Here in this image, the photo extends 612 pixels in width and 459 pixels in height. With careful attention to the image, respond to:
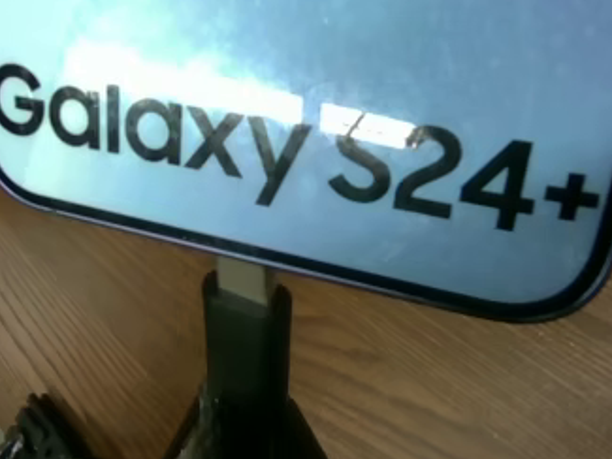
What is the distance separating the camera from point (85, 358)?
528 mm

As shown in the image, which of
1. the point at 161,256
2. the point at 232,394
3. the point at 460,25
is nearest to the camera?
the point at 460,25

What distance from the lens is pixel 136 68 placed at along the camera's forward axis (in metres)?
0.07

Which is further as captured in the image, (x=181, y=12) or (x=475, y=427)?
(x=475, y=427)

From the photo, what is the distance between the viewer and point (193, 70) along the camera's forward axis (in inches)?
2.69

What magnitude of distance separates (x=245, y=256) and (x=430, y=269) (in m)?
0.02

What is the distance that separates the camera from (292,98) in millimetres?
67

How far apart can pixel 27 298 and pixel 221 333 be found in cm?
56.6

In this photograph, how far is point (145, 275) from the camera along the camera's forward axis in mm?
517

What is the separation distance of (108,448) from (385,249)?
489 millimetres

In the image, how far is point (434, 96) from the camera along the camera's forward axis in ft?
0.21

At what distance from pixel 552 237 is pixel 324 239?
2.4 centimetres

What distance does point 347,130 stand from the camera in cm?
6.7

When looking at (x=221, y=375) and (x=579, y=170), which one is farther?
(x=221, y=375)

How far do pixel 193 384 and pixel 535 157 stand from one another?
1.440 ft

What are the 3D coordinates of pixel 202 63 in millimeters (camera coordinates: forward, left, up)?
(68, 12, 19)

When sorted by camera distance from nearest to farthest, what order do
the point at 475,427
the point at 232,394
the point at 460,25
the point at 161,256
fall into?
the point at 460,25 < the point at 232,394 < the point at 475,427 < the point at 161,256

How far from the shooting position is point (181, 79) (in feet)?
0.23

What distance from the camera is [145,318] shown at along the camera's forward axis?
0.51m

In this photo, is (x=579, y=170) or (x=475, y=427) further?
(x=475, y=427)

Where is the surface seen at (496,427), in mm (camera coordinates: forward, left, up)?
(369, -110, -115)

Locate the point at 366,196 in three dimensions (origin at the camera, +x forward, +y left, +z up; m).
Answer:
(0.069, -0.007, 0.004)
